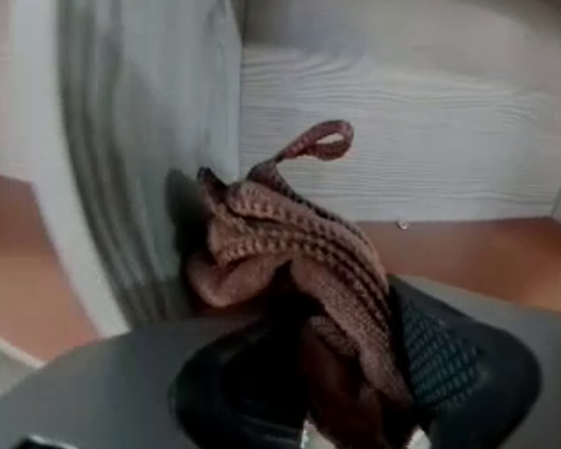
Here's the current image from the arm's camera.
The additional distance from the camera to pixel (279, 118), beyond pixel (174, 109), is eight centimetres.
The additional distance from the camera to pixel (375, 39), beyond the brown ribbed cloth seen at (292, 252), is five centimetres.
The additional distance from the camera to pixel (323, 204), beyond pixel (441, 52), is seven centimetres.
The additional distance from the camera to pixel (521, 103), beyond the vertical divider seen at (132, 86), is eight centimetres.
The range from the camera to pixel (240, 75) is sixteen centimetres.
